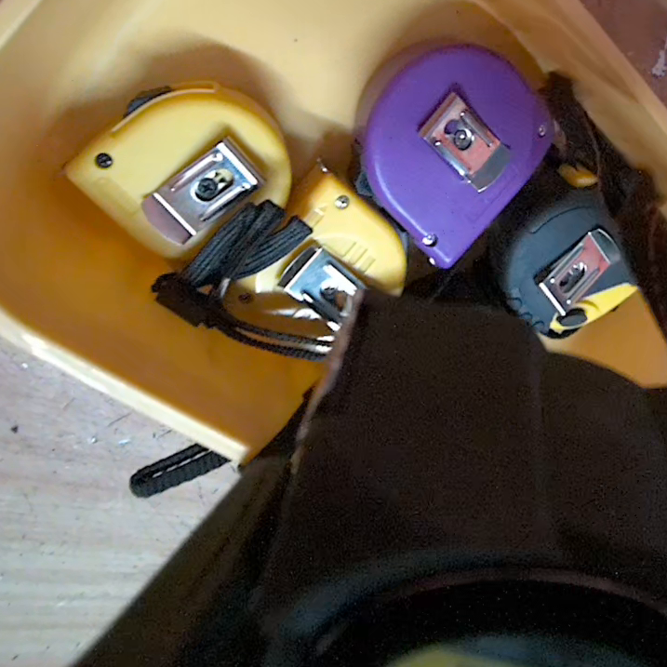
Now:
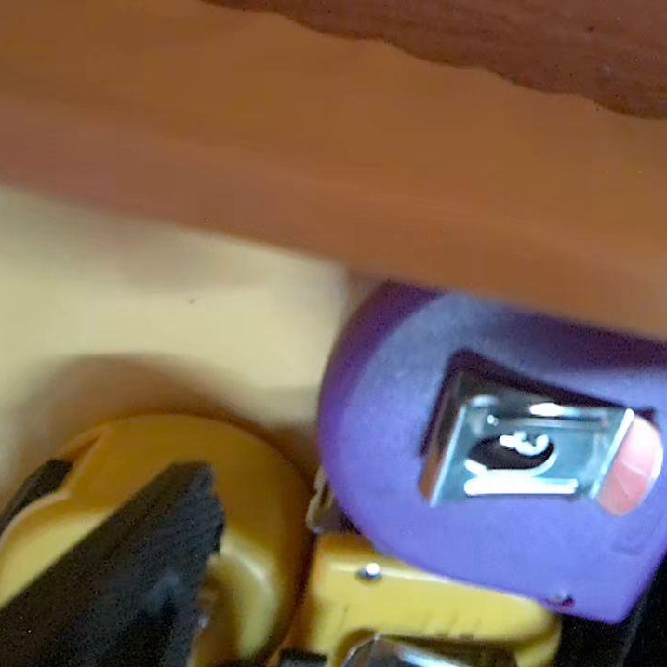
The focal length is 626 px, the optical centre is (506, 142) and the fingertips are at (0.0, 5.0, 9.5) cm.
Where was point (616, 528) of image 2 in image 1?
[471, 205]
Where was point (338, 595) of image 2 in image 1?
[319, 211]
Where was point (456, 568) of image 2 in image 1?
[396, 204]
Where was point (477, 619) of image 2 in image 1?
[374, 258]
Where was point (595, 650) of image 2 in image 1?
[422, 290]
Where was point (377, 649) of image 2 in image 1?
[313, 260]
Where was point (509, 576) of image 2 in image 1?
[416, 217]
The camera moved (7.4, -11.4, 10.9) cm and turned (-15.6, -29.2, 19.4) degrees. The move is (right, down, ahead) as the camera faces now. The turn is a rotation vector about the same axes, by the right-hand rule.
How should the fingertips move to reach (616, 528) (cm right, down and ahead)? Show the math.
Same point in image 1: (471, 205)
Lens distortion: small
Without the rotation = (471, 205) rotated by (15.6, 29.2, -19.4) degrees = (803, -21)
Disparity in y = -21 - 528 = -549 px
Pixels from centre = -21 - 142 = -163 px
Depth = (focal length * move down - pixels from centre * move ahead) / disparity = (626 * (-11.4) - (-163) * 10.9) / (-549) = (-7136.4 - (-1776.7)) / (-549) = -5359.7 / (-549) = 9.8 cm
Right of the camera ~ 1.7 cm
Down from the camera ~ 5.6 cm
Offset = (right, down, depth) - fingertips = (1.7, 5.6, 9.8) - (0.0, 5.0, 9.5) = (1.7, 0.6, 0.3) cm
Would the fingertips close on that exact spot? yes
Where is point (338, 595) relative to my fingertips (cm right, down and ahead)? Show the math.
Same point in image 1: (319, 211)
Lens distortion: small
Without the rotation = (319, 211) rotated by (15.6, 29.2, -19.4) degrees = (645, 42)
Disparity in y = 42 - 595 = -553 px
Pixels from centre = 42 - 142 = -100 px
Depth = (focal length * move down - pixels from centre * move ahead) / disparity = (626 * (-11.4) - (-100) * 10.9) / (-553) = (-7136.4 - (-1090)) / (-553) = -6046.4 / (-553) = 10.9 cm
Right of the camera ~ -2.9 cm
Down from the camera ~ 7.4 cm
Offset = (right, down, depth) - fingertips = (-2.9, 7.4, 10.9) - (0.0, 5.0, 9.5) = (-2.9, 2.4, 1.4) cm
Would the fingertips close on that exact spot? no
